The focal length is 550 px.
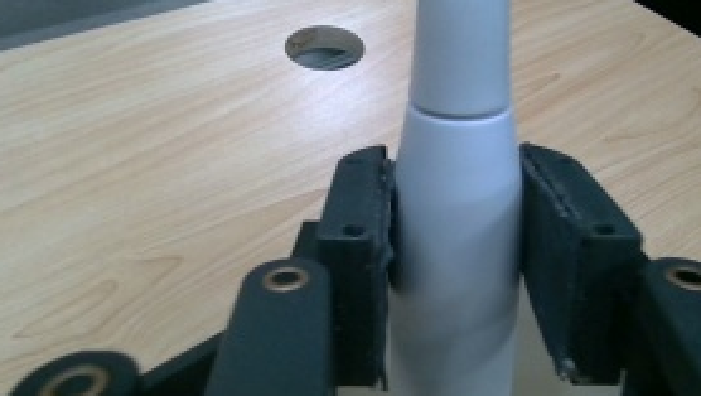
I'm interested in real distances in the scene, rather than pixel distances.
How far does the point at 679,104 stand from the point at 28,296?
0.354 metres

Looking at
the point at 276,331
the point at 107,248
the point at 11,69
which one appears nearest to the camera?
the point at 276,331

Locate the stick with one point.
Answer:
(455, 87)

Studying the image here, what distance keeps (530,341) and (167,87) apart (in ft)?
0.754

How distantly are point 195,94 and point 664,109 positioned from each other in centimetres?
27.6

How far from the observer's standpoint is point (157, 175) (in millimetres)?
266

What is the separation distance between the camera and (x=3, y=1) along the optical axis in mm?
1456

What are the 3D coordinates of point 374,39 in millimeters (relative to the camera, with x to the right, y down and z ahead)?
(16, -103, 349)

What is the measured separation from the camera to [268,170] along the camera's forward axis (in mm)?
270

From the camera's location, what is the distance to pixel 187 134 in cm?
28.5

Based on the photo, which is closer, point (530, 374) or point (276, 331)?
point (276, 331)

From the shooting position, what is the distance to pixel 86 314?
0.717 ft

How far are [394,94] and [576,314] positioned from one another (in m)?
0.250

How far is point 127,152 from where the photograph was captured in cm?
27.4

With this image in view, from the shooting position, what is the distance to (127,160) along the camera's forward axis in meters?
0.271

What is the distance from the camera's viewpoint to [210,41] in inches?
13.35

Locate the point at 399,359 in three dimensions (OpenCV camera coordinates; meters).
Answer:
(0.010, 0.031, 0.109)

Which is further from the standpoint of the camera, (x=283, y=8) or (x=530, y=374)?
(x=283, y=8)
